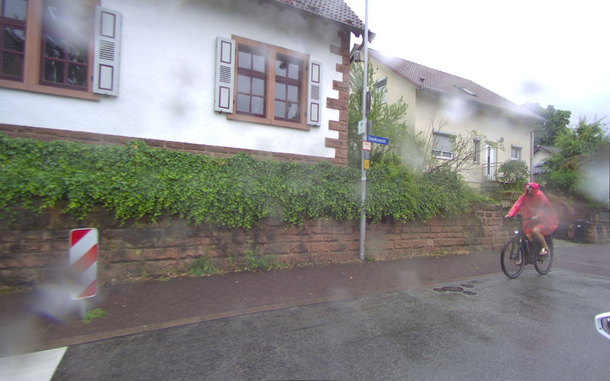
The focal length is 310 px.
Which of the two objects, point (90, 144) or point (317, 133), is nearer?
point (90, 144)

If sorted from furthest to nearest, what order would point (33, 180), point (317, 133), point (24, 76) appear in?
point (317, 133) → point (24, 76) → point (33, 180)

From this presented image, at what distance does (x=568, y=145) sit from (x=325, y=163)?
907 inches

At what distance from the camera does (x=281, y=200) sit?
6390 millimetres

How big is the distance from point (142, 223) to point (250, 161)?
7.21 feet

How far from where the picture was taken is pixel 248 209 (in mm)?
6034

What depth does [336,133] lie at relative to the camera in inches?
367

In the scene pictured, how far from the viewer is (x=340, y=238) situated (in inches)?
274

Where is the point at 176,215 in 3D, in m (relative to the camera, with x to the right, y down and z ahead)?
(-2.28, 0.39, 5.47)

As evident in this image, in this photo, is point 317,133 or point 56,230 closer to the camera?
point 56,230

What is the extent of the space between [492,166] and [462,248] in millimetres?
12156

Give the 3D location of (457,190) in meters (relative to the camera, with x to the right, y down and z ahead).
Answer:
(4.23, -0.05, 8.82)

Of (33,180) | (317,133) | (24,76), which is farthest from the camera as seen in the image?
(317,133)

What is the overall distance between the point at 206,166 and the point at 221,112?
262 cm

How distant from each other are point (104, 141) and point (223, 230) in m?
2.42

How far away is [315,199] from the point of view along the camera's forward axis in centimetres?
666

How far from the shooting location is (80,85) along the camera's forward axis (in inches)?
258

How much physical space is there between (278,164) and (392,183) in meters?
2.92

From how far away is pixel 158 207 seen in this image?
5.31m

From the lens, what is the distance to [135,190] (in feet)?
16.9

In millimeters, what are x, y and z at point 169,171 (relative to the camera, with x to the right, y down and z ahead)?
(-2369, -343, 5361)

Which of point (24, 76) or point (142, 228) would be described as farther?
point (24, 76)

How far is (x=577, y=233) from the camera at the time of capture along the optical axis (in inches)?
504
